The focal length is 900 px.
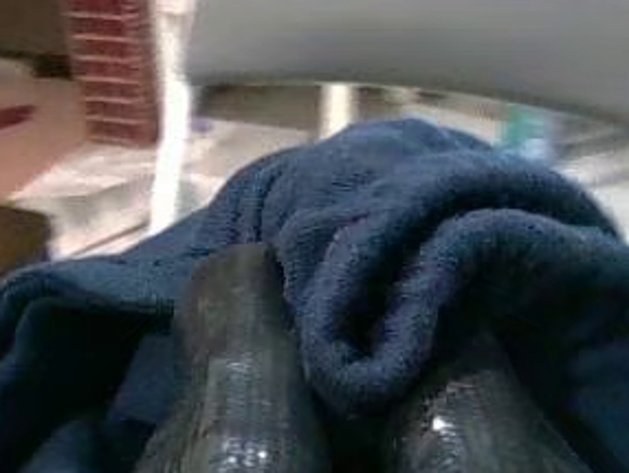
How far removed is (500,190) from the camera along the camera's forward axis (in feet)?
0.265

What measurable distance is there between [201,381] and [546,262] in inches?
1.22

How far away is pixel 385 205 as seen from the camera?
0.076 meters

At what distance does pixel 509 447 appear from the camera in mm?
63

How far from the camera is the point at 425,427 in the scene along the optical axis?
0.213 feet

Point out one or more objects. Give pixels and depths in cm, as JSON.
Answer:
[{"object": "navy garment", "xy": [482, 287], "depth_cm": 7.5}]

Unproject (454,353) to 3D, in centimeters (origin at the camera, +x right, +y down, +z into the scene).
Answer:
(1.1, 0.9, 7.1)

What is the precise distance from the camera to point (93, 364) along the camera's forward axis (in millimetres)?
117

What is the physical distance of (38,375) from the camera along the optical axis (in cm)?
11.6

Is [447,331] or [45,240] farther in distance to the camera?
[45,240]

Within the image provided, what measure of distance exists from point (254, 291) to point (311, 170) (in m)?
0.019

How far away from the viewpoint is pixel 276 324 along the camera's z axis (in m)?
0.075

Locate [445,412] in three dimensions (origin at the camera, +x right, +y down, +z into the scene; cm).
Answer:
(1.0, 1.3, 6.6)

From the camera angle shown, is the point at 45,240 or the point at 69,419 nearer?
the point at 69,419

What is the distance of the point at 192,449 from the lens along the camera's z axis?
63 mm

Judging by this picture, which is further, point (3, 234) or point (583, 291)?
point (3, 234)
